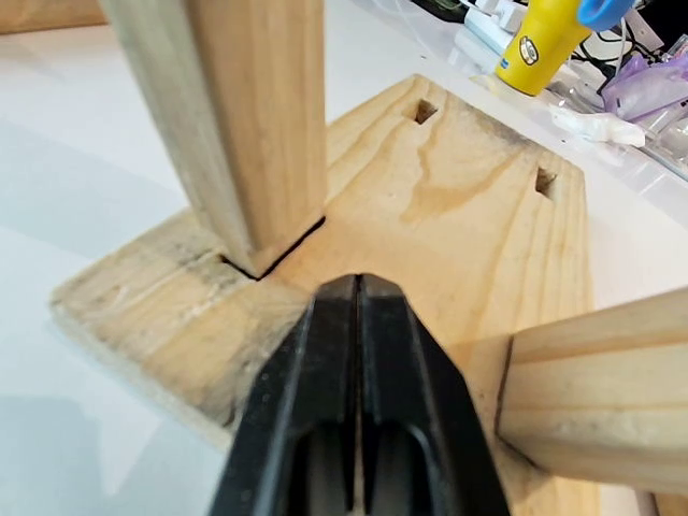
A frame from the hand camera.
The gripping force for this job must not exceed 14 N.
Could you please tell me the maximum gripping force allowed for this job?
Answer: The maximum gripping force allowed is 14 N.
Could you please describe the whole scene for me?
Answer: A flat wooden board lies on a white surface, with two thick wooden posts standing on it and two empty slots cut near its far end. A black gripper reaches in from the bottom of the view. Behind the board there is some clutter, including a yellow object, cables and purple plastic.
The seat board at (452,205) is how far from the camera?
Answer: Approx. 14.1cm
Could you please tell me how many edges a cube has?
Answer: A cube has twelve edges.
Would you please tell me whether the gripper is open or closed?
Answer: Closed.
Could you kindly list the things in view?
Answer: Wooden board, wooden posts, black gripper, yellow object, cables, purple plastic, white surface.
